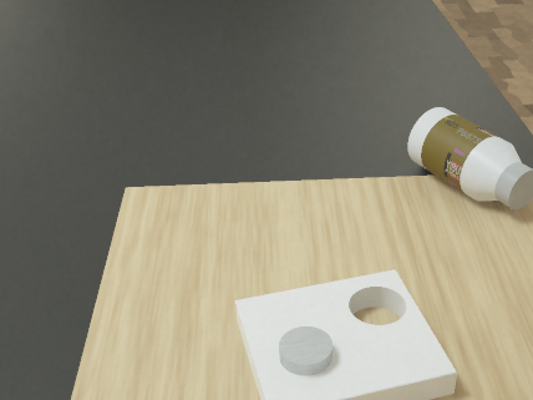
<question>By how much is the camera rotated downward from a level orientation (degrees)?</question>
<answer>34°.</answer>
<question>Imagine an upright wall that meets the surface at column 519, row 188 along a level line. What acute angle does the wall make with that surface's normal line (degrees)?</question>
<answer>89°.</answer>
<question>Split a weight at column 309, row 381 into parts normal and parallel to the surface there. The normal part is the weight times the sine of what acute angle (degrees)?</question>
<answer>88°.</answer>
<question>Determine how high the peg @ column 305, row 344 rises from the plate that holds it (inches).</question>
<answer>0.3 in.</answer>
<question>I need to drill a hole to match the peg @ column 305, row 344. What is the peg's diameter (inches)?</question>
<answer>1.1 in.</answer>
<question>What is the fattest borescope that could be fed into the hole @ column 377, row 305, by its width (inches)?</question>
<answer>1.3 in.</answer>
